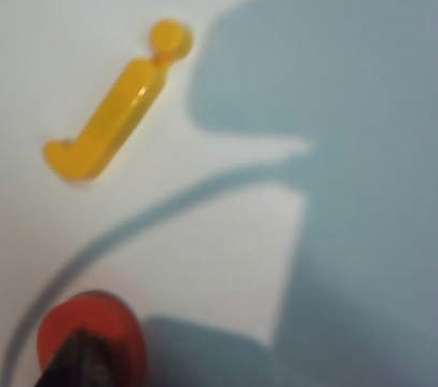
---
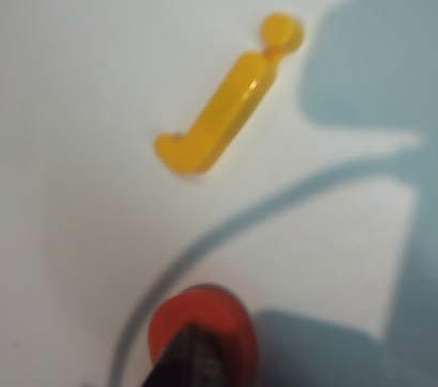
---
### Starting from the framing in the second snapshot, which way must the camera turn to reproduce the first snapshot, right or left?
Right

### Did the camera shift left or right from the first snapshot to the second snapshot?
Left

